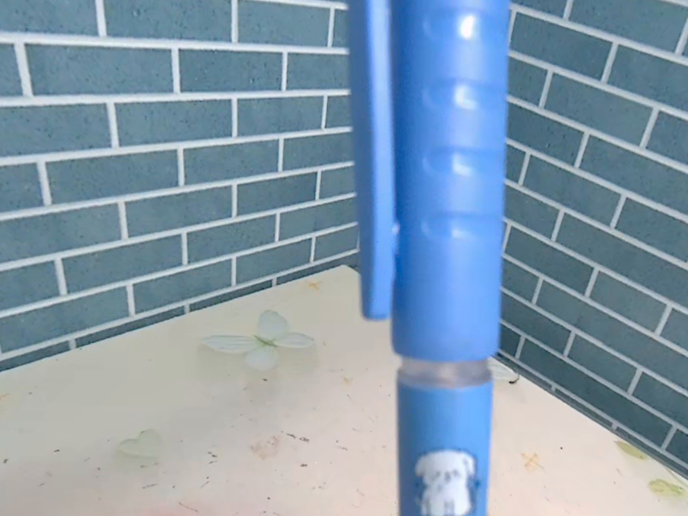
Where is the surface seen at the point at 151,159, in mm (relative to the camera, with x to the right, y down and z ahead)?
(-176, -78, 609)

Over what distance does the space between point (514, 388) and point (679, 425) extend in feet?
0.655

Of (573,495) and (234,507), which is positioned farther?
(573,495)

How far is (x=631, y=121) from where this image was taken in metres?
0.596

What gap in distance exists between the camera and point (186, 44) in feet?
1.964

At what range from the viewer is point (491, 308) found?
0.064 meters

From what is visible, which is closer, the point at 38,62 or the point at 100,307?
the point at 38,62

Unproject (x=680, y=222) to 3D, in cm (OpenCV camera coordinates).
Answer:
(35.0, -3.5, 57.1)

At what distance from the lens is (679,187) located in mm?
568

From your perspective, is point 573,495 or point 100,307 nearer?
point 573,495

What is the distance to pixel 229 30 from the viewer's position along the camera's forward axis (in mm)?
621

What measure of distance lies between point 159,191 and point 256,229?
12.9cm

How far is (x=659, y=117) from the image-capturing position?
0.576 meters

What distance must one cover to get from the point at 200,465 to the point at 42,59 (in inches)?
12.49

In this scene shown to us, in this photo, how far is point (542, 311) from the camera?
71.0cm

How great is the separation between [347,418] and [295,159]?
12.19 inches

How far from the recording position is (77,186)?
570 millimetres
